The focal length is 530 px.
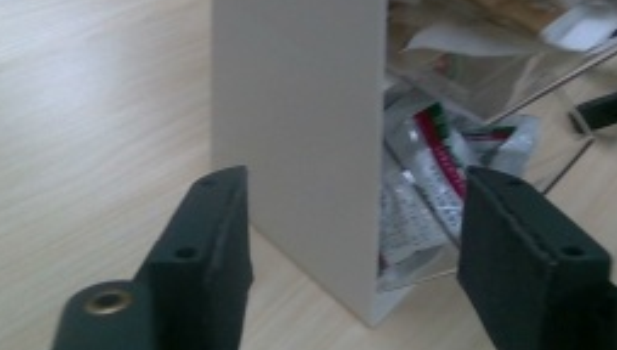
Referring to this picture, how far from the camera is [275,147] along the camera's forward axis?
9.78 inches

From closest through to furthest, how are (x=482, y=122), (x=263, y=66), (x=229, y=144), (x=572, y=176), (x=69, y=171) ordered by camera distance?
(x=482, y=122) → (x=263, y=66) → (x=229, y=144) → (x=69, y=171) → (x=572, y=176)

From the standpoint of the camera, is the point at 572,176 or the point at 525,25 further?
the point at 572,176

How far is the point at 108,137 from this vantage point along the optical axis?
334 millimetres

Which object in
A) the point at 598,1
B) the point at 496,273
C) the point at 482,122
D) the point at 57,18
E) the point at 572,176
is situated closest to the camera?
the point at 496,273

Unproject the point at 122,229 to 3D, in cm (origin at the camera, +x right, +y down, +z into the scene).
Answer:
(-10.1, 3.0, 28.6)

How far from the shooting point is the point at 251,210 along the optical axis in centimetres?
29.2

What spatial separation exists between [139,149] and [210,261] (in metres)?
0.276

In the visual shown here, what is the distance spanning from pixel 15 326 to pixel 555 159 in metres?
0.352

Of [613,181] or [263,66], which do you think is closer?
[263,66]

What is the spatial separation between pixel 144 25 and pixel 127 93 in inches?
3.65

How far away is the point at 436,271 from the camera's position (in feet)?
0.770

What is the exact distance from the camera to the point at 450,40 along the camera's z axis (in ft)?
0.576

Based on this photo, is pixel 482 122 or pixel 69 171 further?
pixel 69 171

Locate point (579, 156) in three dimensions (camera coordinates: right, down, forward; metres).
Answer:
(0.196, -0.013, 0.381)

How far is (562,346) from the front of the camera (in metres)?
0.073

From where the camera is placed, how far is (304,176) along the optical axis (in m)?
0.243

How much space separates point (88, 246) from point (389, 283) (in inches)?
6.16

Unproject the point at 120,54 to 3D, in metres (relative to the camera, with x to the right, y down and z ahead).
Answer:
(-0.143, -0.091, 0.398)

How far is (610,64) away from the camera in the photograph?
50.3 centimetres

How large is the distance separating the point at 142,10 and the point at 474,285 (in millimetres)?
424

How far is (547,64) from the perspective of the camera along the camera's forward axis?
159mm

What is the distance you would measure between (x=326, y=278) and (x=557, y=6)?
0.169m
